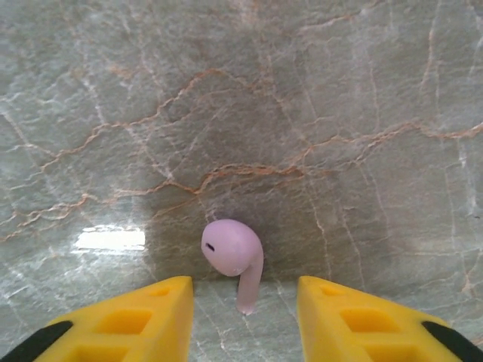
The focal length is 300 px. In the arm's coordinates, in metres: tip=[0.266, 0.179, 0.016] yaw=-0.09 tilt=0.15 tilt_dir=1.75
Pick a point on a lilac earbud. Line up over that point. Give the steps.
Lilac earbud: pixel (230, 247)
Where the gripper would land: (245, 289)
Gap right in the picture ~ -0.004 m
Gap up in the picture ~ 0.019 m
Picture right, in the arm's axes = (cos(yaw), sin(yaw)) = (cos(-0.09), sin(-0.09)) = (0.996, -0.090)
Picture up, in the arm's axes = (-sin(yaw), cos(yaw)) = (0.090, 0.996)
Move = gap right * picture right + gap up * picture up = -0.004 * (0.996, -0.090) + 0.019 * (0.090, 0.996) = (-0.002, 0.019) m
New position = tip + move = (0.266, 0.179) + (-0.002, 0.019) = (0.264, 0.198) m
Distance to move = sqrt((-0.002)**2 + 0.019**2) = 0.019 m
Lined up before the move (within 0.02 m)? 0.019 < 0.02, so yes
